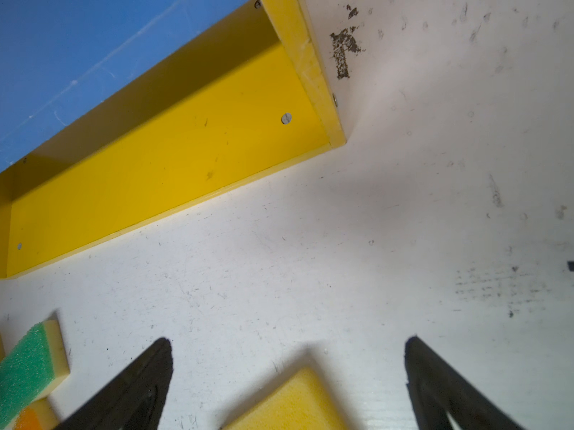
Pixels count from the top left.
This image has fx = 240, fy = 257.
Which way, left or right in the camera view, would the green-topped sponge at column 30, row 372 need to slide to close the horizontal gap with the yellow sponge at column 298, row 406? right
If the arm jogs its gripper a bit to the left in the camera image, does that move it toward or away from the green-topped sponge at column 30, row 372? toward
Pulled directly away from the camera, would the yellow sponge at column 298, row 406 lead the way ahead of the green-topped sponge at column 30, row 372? no
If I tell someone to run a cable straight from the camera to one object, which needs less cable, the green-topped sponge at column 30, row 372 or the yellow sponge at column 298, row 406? the yellow sponge
